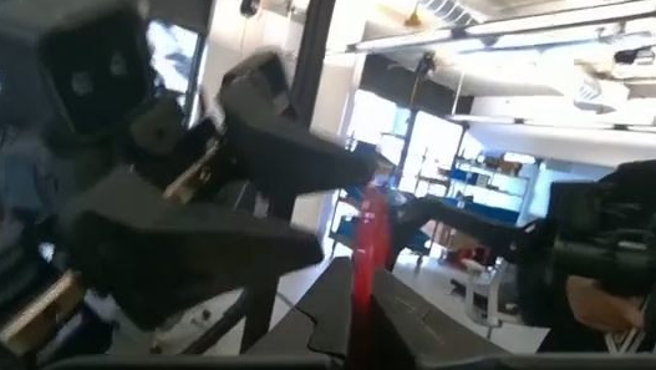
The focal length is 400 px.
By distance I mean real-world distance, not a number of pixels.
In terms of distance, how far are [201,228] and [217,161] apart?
71mm

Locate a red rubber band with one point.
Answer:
[361, 274]

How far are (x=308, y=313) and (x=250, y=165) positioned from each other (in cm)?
12.7

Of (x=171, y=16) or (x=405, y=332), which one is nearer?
(x=405, y=332)

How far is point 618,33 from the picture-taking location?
10.557 ft

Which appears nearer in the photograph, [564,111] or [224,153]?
[224,153]

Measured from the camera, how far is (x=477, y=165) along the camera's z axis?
18.126ft

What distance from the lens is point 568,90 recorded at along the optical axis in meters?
4.273

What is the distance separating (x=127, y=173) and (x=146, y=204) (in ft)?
0.051

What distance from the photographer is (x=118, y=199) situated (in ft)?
0.439

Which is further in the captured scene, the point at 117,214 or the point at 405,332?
the point at 117,214

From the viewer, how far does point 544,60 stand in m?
4.298

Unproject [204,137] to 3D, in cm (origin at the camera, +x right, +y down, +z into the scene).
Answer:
(-5.9, -2.3, 19.3)

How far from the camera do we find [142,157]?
0.172m

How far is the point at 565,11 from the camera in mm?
2396

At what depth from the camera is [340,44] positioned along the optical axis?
13.016 feet

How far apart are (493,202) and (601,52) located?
222.8cm

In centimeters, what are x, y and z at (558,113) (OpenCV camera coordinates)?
(266.4, -81.8, 474.7)
